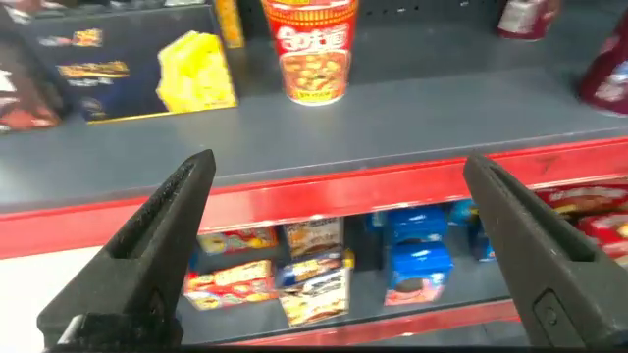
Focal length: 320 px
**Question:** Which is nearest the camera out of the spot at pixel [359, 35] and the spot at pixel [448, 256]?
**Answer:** the spot at pixel [359, 35]

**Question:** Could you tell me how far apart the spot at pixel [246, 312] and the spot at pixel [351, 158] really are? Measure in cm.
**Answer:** about 45.8 centimetres

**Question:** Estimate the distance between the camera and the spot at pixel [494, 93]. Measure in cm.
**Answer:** about 35.0 centimetres

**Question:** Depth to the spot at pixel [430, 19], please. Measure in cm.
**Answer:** about 47.9 centimetres

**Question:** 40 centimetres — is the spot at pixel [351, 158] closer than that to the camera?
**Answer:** yes

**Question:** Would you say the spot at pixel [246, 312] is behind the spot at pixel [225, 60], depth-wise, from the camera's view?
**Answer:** yes

